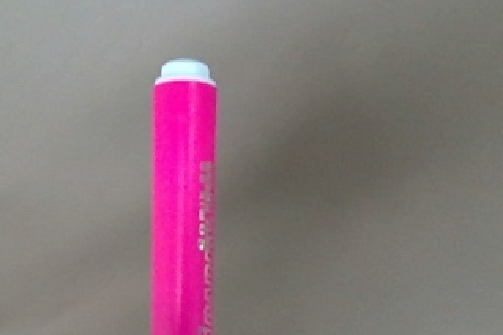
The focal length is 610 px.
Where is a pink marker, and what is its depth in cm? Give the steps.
Location: (183, 90)
Opposite edges: (153, 262), (213, 263)
Apparent span = √((213 - 153)² + (263 - 262)²) = 60 px
Real span ≈ 1.4 cm
Distance from the camera = focal length × real span / apparent span = 610 × 1.4 / 60 = 14.2 cm
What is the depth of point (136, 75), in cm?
36.1
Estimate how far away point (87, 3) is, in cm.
34.6
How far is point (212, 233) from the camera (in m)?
0.146
